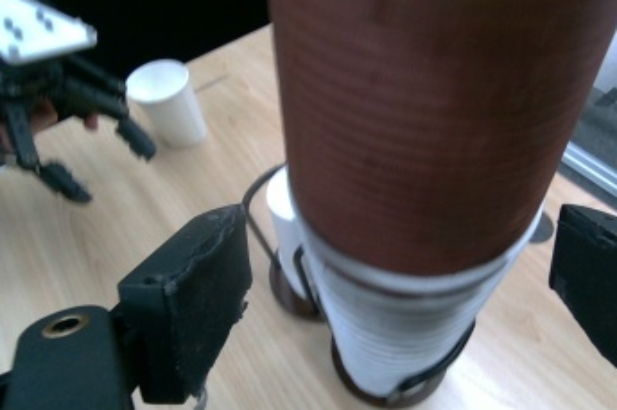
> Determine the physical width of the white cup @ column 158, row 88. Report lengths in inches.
2.6
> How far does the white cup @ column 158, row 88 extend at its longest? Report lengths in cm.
10.6
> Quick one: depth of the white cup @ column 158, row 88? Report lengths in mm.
494
